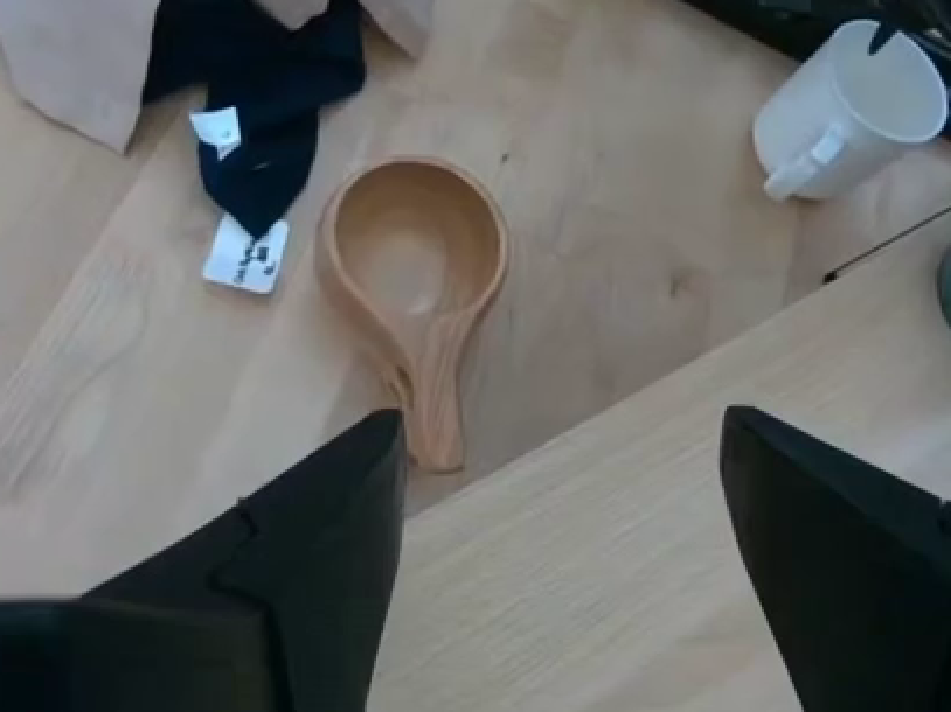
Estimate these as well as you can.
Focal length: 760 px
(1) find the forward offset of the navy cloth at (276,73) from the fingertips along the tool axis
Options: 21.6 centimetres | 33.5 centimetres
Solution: 33.5 centimetres
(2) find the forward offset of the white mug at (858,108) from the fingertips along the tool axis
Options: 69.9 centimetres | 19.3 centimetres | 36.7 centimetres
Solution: 36.7 centimetres
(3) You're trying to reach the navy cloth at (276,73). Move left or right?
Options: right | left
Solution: left
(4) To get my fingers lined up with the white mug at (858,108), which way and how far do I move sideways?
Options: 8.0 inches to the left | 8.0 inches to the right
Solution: 8.0 inches to the right
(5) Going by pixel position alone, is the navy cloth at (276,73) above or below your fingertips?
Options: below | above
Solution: above
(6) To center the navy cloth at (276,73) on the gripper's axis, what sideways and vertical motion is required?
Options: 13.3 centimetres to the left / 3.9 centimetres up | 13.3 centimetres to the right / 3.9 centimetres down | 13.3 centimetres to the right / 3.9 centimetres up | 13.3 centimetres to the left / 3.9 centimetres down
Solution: 13.3 centimetres to the left / 3.9 centimetres up
